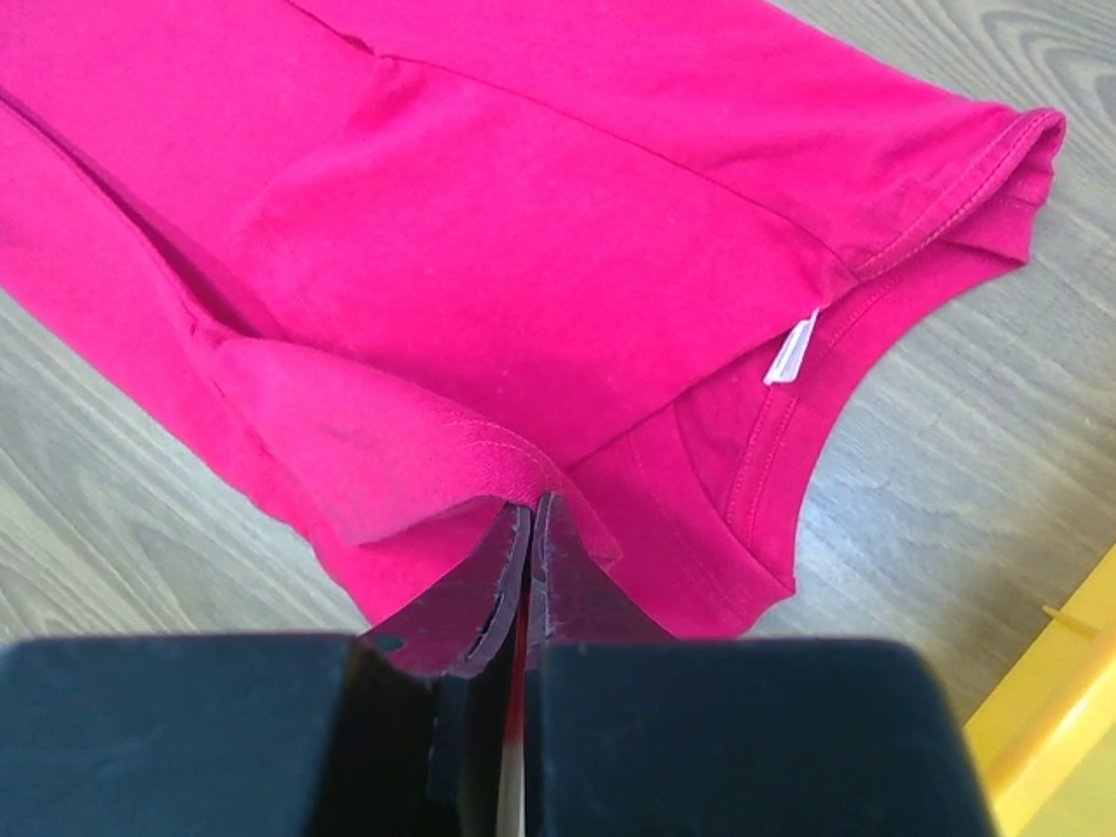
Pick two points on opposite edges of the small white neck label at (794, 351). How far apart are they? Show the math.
Actual size ~ 3.1 cm
Edge pixels: (777, 382), (818, 309)
Apparent size = sqrt((818 - 777)**2 + (382 - 309)**2) = 84 px
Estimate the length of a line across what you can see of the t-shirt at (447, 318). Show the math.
Actual size ~ 38.3 cm
Edge pixels: (39, 318), (919, 318)
Apparent size = 919 - 39 = 880 px
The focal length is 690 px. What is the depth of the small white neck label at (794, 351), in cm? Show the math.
Depth = focal length * actual size / apparent size = 690 * 3.1 / 84 = 25.5 cm
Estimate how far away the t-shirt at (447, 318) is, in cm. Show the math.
Depth = focal length * actual size / apparent size = 690 * 38.3 / 880 = 30.0 cm
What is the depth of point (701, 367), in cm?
26.4
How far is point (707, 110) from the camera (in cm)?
26.5
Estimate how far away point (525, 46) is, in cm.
28.1
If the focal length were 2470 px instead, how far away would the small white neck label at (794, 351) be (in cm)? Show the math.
Depth = focal length * actual size / apparent size = 2470 * 3.1 / 84 = 91.2 cm
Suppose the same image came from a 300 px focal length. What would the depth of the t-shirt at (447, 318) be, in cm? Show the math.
Depth = focal length * actual size / apparent size = 300 * 38.3 / 880 = 13.1 cm
